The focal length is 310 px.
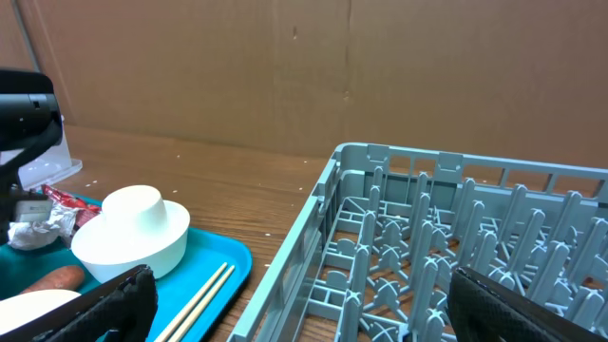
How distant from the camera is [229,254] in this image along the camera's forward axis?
37.6 centimetres

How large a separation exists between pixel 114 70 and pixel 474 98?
0.778 metres

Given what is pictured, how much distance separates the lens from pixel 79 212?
393 mm

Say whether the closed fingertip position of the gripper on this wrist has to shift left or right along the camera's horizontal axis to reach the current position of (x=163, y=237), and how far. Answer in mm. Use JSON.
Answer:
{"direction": "left", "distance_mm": 148}

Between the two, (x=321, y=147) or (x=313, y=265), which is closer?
(x=313, y=265)

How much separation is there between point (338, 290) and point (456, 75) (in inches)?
15.96

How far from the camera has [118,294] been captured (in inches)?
3.01

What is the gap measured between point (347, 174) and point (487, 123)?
0.279m

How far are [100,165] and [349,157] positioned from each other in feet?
1.648

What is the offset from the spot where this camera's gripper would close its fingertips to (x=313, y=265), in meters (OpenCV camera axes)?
(0.013, 0.062, 0.216)

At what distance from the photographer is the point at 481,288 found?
0.079 meters

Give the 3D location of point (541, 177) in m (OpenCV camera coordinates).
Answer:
(0.405, 0.012, 0.514)

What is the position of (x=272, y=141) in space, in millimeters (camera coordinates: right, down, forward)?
(-63, -62, 670)

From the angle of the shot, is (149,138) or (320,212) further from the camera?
(149,138)

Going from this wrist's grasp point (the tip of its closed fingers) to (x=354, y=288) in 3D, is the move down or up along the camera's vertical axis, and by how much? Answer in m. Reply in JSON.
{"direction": "down", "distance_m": 0.067}

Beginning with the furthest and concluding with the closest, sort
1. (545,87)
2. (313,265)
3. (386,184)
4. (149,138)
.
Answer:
(149,138), (545,87), (386,184), (313,265)

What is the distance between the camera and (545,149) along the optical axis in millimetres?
511

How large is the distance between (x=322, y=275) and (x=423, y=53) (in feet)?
1.303

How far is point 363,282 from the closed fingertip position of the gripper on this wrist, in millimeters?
186

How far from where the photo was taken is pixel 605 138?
47.9 centimetres

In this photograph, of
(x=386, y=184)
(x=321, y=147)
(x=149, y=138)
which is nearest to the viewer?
(x=386, y=184)

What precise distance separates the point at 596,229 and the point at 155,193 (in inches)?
18.07

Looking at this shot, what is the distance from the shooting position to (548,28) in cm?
44.6

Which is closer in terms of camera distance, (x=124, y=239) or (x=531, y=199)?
(x=124, y=239)

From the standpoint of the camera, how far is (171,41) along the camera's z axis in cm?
65.1

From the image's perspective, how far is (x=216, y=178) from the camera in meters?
0.568

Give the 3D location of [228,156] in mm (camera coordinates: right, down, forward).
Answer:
(-156, -29, 661)
